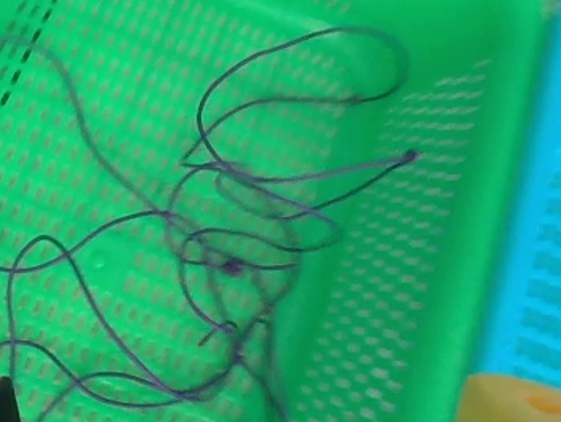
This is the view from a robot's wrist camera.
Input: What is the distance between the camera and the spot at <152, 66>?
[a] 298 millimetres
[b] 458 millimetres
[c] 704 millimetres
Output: [a] 298 millimetres
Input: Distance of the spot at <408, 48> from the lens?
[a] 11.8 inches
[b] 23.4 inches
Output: [a] 11.8 inches
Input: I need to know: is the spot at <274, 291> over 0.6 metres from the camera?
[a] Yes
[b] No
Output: [b] No
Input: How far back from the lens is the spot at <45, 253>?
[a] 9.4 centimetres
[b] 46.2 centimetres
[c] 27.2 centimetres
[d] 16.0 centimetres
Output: [c] 27.2 centimetres
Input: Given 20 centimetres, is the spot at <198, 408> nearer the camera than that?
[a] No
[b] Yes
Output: [a] No
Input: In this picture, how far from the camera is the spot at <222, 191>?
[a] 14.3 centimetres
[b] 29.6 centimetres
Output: [b] 29.6 centimetres
